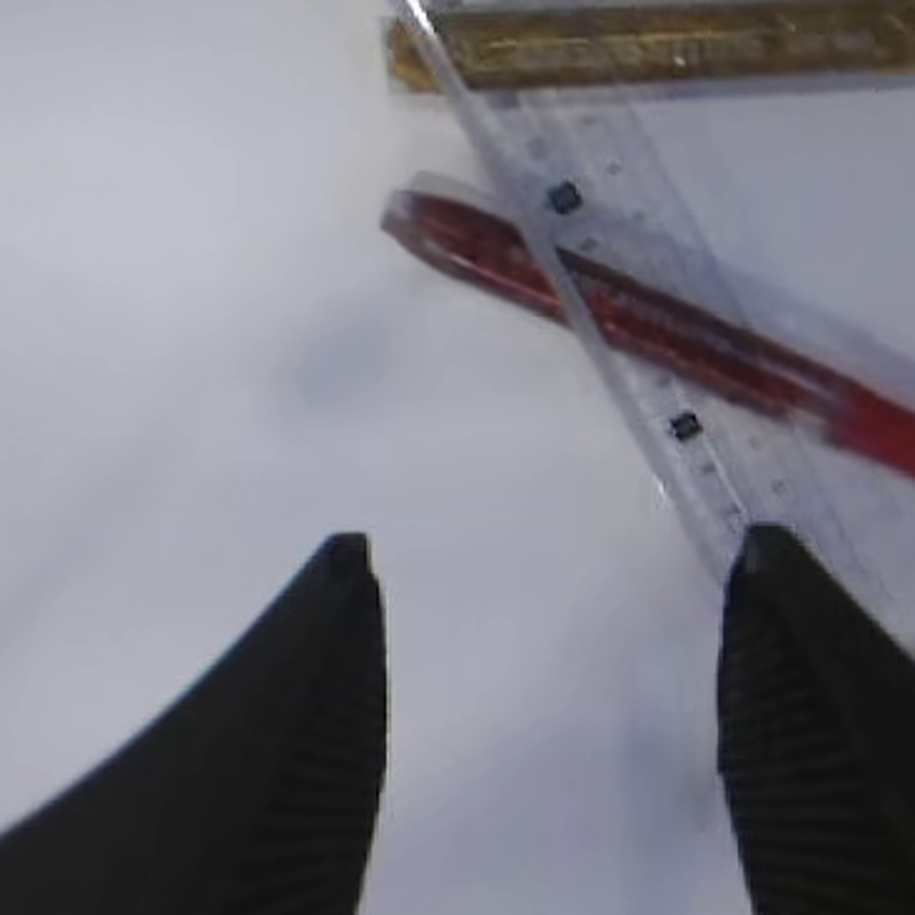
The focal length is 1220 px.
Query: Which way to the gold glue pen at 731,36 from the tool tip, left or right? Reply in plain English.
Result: Right.
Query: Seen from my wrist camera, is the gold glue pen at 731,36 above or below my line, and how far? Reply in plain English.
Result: You need 0.025m up.
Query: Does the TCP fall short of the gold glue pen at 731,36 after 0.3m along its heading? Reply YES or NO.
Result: NO
